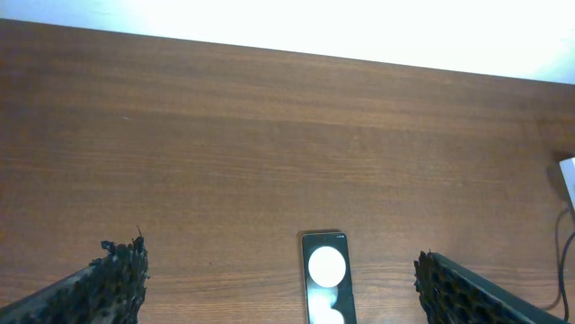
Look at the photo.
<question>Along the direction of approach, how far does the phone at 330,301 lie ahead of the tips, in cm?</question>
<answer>21.5 centimetres</answer>
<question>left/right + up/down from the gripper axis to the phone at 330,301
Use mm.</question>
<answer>60 millimetres to the right, 289 millimetres down</answer>
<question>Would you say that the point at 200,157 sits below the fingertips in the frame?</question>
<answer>no</answer>
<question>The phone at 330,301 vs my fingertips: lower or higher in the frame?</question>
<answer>lower</answer>
